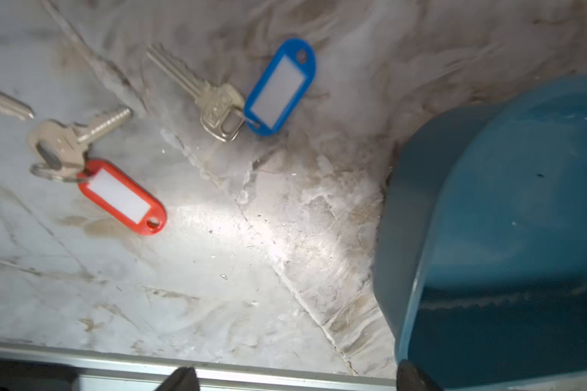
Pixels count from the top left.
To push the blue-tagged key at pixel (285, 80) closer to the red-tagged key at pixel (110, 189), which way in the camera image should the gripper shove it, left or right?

Left.

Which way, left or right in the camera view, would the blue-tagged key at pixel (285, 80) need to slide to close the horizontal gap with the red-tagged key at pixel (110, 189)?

Left.

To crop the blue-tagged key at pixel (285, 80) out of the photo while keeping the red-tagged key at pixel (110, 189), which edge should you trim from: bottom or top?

Top.

